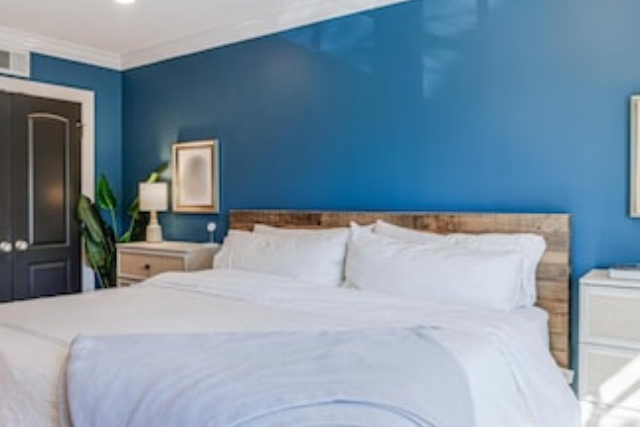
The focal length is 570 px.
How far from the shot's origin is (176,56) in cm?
452

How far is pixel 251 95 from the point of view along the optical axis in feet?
13.6

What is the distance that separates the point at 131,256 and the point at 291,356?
2802 mm

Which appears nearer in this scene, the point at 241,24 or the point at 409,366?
the point at 409,366

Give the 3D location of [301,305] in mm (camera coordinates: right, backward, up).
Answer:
(-95, -2568, -408)

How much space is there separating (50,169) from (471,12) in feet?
10.6

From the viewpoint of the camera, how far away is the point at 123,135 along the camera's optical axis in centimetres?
493

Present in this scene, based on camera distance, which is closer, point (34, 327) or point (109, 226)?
point (34, 327)

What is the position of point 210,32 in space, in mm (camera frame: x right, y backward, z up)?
(-837, -4221, 1362)

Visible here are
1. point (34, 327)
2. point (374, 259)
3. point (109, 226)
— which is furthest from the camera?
point (109, 226)

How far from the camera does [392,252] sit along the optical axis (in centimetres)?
294

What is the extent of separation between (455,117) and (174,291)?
5.91ft

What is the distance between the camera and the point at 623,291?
2525 millimetres

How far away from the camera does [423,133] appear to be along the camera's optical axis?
3400 mm

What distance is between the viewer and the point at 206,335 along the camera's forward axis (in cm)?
191

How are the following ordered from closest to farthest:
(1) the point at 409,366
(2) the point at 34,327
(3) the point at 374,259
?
(1) the point at 409,366 < (2) the point at 34,327 < (3) the point at 374,259

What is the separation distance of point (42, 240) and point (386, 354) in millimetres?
3507

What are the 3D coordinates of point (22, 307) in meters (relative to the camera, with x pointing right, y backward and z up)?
(-1.25, -2.27, -0.40)

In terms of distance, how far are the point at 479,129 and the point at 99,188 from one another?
308 centimetres

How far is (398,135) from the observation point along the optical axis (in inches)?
137

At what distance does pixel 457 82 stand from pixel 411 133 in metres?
0.37

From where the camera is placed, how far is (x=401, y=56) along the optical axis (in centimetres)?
346
